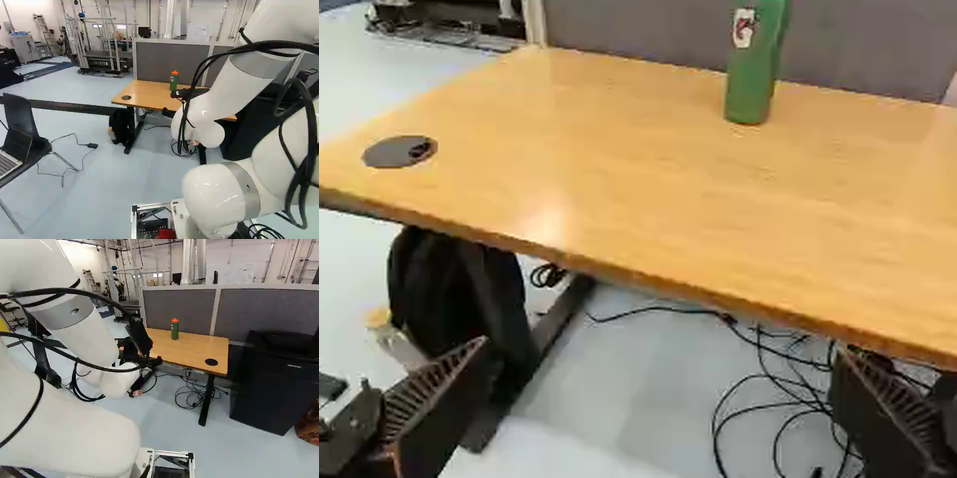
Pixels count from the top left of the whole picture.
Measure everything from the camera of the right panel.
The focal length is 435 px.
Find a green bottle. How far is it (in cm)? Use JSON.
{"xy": [756, 79], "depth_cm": 64.1}
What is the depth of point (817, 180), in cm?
57.0
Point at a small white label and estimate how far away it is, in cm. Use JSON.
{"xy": [745, 26], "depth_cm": 60.1}
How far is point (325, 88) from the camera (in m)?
2.427
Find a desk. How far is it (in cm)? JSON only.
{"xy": [608, 185], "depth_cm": 54.5}
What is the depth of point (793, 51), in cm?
83.6
